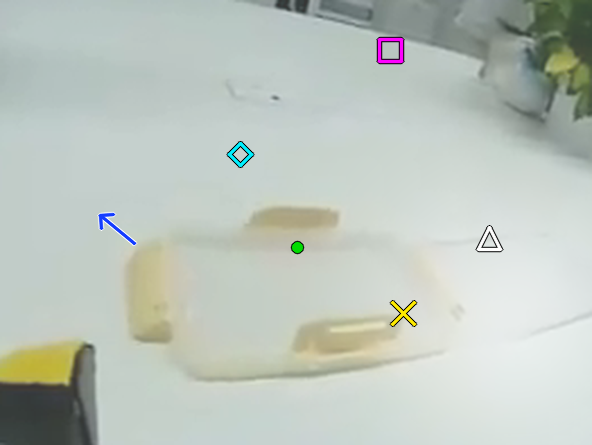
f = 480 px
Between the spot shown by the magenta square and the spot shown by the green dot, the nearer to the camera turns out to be the spot shown by the green dot.
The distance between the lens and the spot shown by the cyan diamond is 16 inches.
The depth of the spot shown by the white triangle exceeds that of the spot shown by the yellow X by 4 inches.
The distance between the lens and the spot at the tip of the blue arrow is 12 inches.
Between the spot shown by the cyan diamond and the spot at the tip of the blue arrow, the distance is 6 inches.
